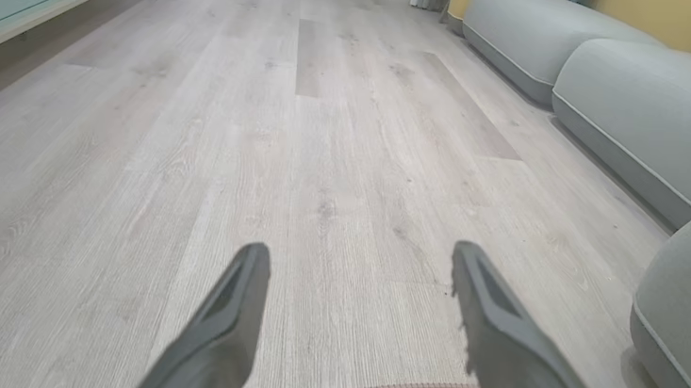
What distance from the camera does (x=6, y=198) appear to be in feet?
3.044

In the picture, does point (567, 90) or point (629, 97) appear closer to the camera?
point (629, 97)

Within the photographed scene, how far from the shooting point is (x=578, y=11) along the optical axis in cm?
210.9

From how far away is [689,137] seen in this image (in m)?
1.147

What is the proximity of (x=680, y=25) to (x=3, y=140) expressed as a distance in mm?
2475

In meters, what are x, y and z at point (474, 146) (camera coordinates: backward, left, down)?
(-1.508, -0.425, -0.157)

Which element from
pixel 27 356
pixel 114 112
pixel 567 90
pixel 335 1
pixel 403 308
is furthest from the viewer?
pixel 335 1

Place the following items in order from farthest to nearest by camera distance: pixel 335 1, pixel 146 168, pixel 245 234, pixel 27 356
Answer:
pixel 335 1 > pixel 146 168 > pixel 245 234 > pixel 27 356

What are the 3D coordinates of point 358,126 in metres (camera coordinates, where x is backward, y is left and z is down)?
(-1.493, -0.041, -0.217)

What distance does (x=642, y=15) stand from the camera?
7.027ft

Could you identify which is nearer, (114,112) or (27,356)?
(27,356)

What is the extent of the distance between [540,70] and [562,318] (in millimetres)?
1385

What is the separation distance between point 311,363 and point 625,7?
8.146ft

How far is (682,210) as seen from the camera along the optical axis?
3.727ft

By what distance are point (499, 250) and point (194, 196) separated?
26.93 inches

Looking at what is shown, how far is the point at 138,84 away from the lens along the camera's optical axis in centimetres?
149.2

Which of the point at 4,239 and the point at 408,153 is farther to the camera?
the point at 408,153

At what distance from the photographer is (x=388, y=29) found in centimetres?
286.5

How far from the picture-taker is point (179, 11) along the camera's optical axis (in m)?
2.365

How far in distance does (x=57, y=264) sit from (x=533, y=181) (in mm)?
1202

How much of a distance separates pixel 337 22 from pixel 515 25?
1.081 m

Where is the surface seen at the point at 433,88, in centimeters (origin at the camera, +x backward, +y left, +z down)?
(-198.8, -37.7, -45.9)

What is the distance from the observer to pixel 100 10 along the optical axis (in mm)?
2139
